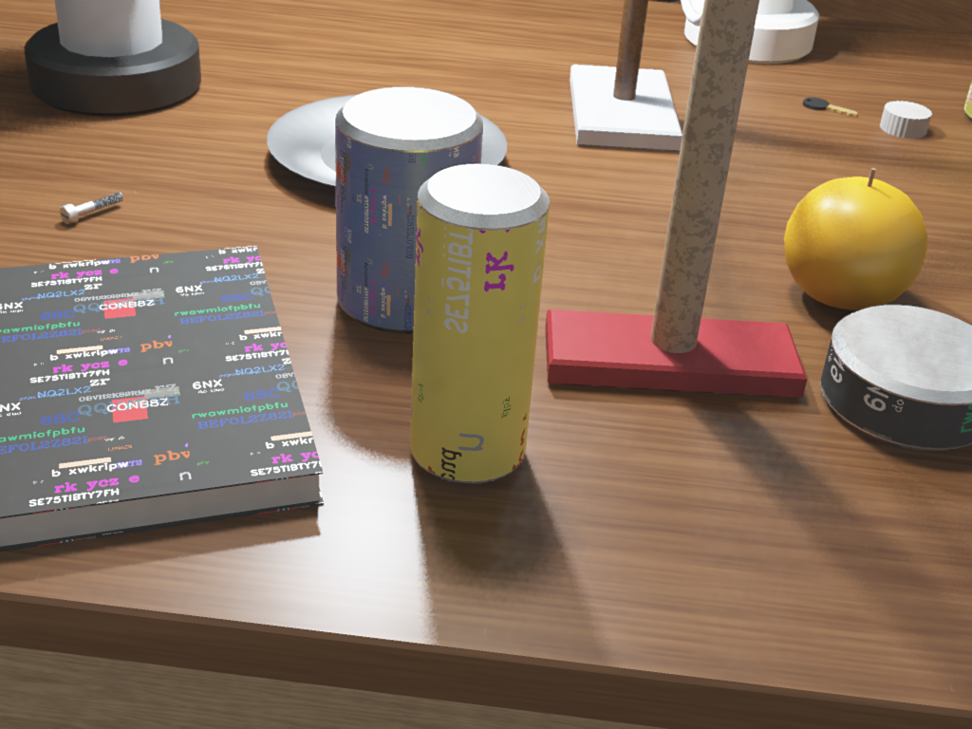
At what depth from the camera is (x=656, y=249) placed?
2.425 feet

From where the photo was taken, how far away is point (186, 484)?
19.89 inches

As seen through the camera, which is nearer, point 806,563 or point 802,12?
point 806,563

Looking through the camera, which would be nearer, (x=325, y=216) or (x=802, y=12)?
(x=325, y=216)

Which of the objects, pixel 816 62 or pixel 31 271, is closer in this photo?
pixel 31 271

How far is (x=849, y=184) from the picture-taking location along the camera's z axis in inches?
26.23

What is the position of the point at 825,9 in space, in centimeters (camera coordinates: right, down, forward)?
(106.6, -111.3, 384.1)

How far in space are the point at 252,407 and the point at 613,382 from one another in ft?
0.586

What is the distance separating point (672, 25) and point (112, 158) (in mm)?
533

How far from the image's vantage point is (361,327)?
2.120 ft

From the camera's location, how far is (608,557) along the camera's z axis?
51.0 centimetres

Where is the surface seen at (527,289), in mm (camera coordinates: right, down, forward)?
(17, -30, 493)

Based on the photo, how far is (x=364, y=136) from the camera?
58.7 cm

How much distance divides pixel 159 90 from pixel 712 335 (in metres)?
0.449

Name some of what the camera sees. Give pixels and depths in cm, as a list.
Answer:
- bolt (74, 213): 71.6 cm
- can (476, 320): 49.1 cm

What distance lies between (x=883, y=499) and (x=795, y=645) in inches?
4.29

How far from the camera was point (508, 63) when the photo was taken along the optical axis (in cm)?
98.9

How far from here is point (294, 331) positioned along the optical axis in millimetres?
639
